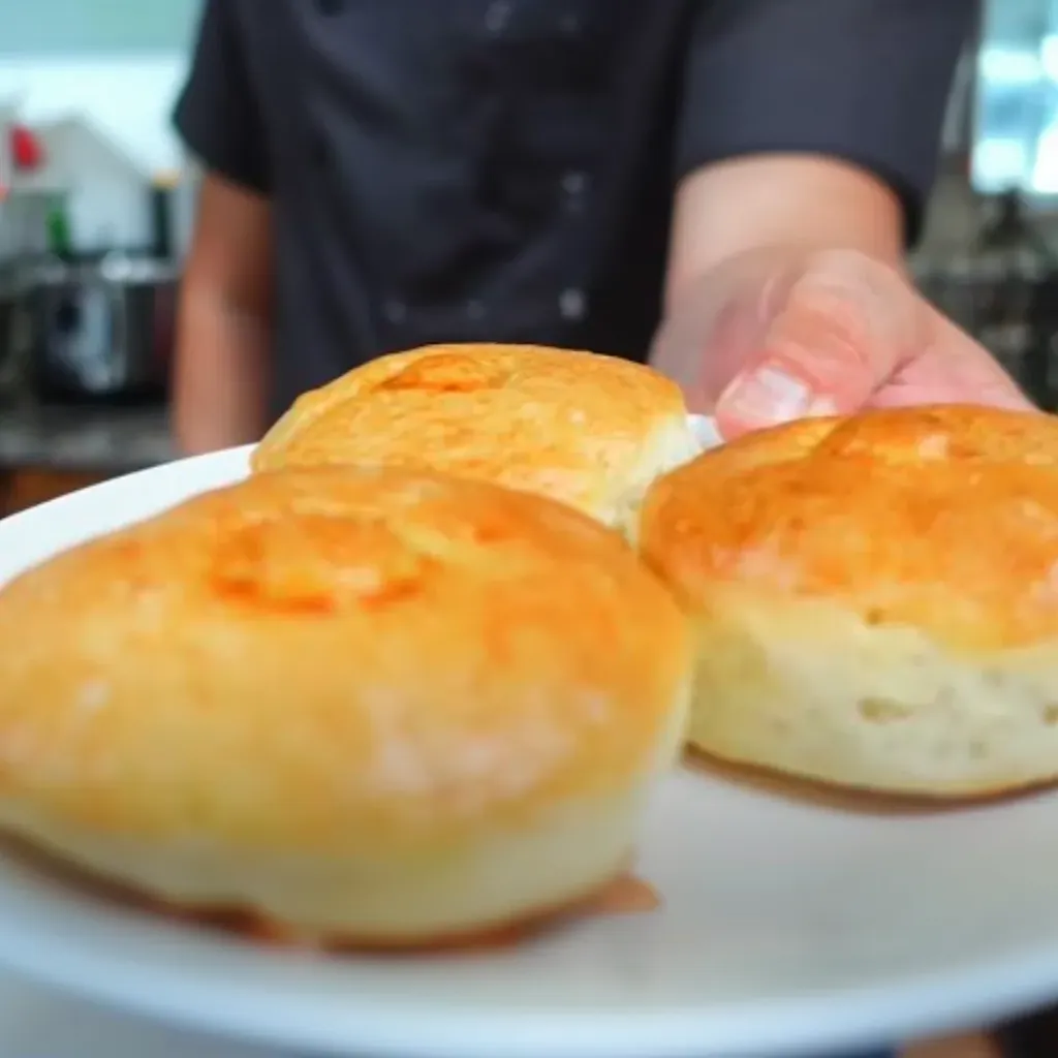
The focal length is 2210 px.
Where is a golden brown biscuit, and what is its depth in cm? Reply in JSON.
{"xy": [499, 422], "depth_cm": 43.1}
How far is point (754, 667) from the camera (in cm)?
39.3
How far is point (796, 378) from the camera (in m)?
0.481
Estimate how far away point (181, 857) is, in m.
0.343
